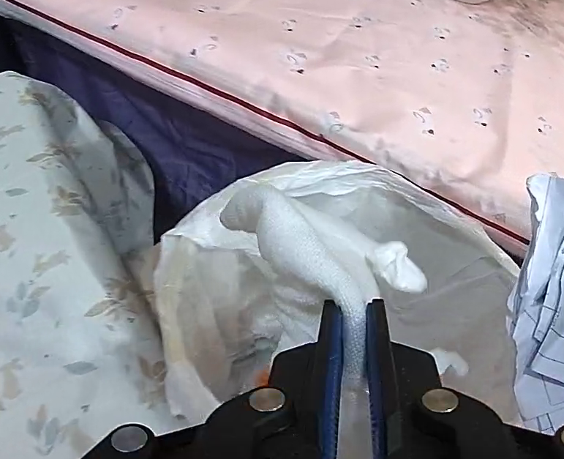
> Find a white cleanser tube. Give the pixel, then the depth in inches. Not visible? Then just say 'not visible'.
not visible
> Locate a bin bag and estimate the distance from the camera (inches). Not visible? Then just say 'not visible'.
(205, 306), 10.2 inches
